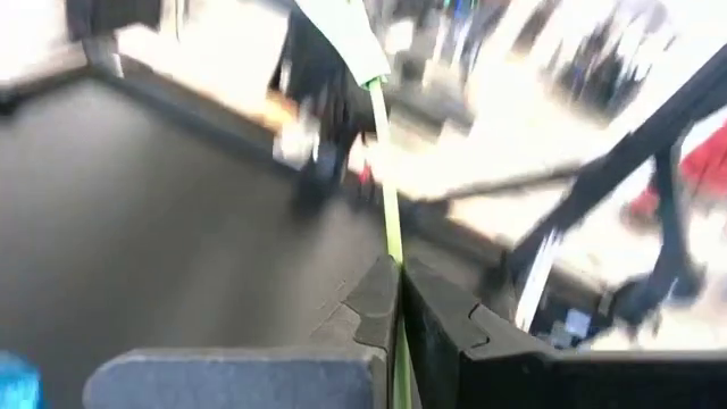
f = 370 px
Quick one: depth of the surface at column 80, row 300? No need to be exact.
312 mm.
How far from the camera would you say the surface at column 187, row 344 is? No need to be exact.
326 mm.
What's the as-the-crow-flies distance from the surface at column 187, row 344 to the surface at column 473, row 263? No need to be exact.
434 mm.
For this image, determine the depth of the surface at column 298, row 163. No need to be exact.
570 mm.
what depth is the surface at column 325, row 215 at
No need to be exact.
526 mm.
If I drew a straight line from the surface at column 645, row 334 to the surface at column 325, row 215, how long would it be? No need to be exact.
616 mm.
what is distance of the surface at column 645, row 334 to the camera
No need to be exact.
656 mm.
